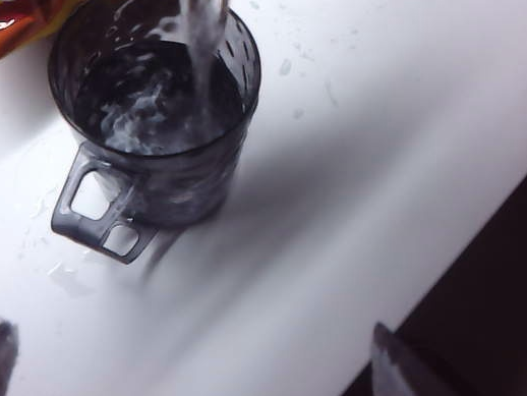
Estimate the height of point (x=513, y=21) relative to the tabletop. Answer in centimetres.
about 0.0 cm

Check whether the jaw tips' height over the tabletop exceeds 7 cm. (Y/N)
Y

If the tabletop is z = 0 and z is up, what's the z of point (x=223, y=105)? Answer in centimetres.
about 6.3 cm

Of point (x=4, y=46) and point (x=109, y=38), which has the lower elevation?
point (x=4, y=46)

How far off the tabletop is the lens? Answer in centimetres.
about 23.7 cm

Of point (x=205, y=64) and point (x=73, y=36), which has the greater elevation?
point (x=73, y=36)

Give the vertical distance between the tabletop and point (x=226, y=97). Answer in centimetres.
about 6.5 cm

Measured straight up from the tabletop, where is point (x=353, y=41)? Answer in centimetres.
about 0.0 cm

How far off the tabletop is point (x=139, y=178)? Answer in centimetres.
about 8.0 cm

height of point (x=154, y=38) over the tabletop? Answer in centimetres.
about 7.2 cm

